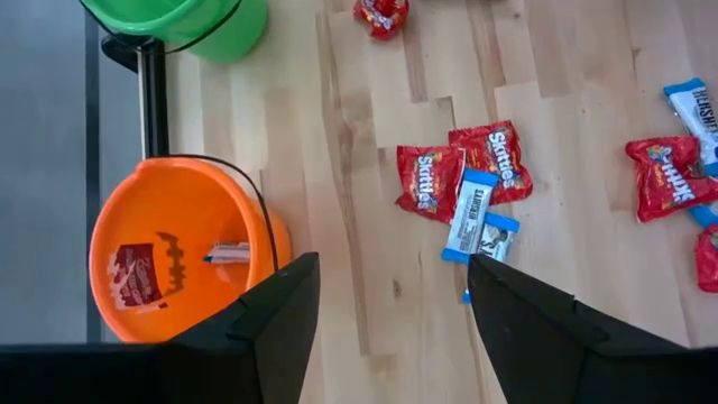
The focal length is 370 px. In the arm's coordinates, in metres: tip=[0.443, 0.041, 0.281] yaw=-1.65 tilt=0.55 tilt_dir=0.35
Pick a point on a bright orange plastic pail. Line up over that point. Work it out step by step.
Bright orange plastic pail: pixel (168, 264)
Going straight down, the gripper lands at: (440, 261)
Error right in the image ≈ -0.281 m
Error up in the image ≈ -0.002 m
Image right, in the arm's axes = (cos(yaw), sin(yaw)) = (cos(-1.65), sin(-1.65)) = (-0.079, -0.997)
Image up, in the arm's axes = (-sin(yaw), cos(yaw)) = (0.997, -0.079)
Move = error right × image right + error up × image up = -0.281 × (-0.079, -0.997) + (-0.002) × (0.997, -0.079) = (0.020, 0.280) m
New position = tip + move = (0.443, 0.041) + (0.020, 0.280) = (0.463, 0.321) m
Distance to move = √(0.020² + 0.280²) = 0.281 m
Lined up before moving (within 0.02 m)? 0.281 ≥ 0.02, so no
